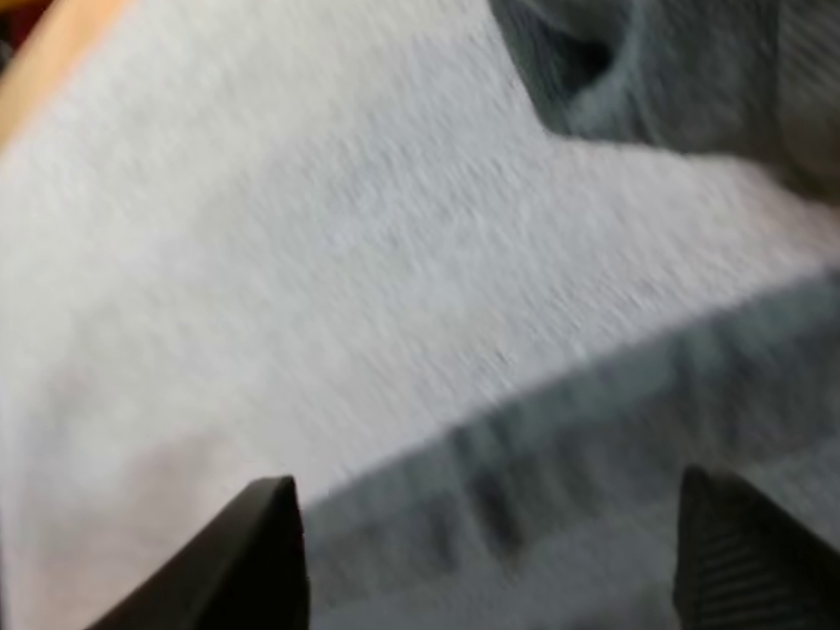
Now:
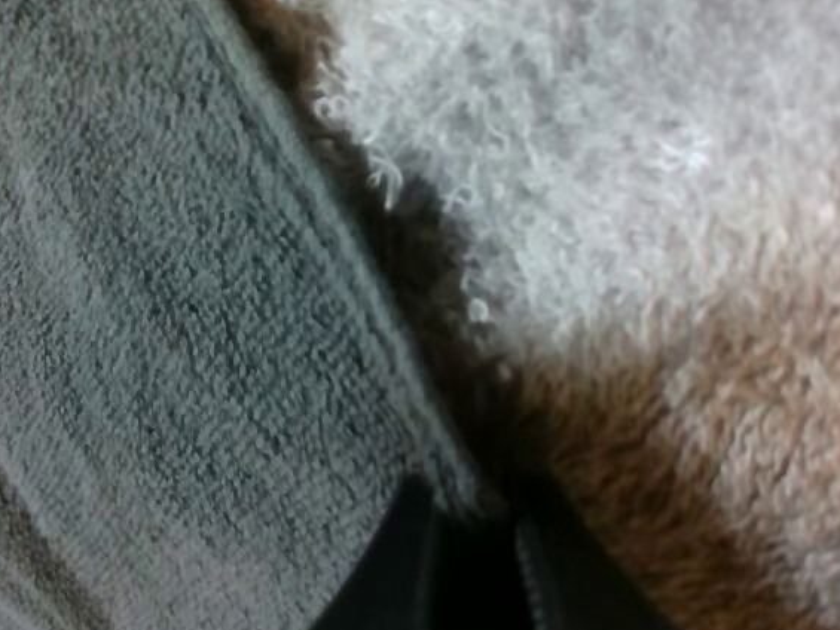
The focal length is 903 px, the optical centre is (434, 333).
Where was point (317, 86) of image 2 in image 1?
out of view
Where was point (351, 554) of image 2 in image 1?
out of view
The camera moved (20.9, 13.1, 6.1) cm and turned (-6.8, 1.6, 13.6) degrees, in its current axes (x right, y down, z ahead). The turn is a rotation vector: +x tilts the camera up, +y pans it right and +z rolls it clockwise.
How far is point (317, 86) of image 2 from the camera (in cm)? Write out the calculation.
Match in image 1: out of view, so can't triangulate
Depth ~ 11.2 cm
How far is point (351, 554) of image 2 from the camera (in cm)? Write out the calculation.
Match in image 1: out of view, so can't triangulate
Depth ~ 13.6 cm
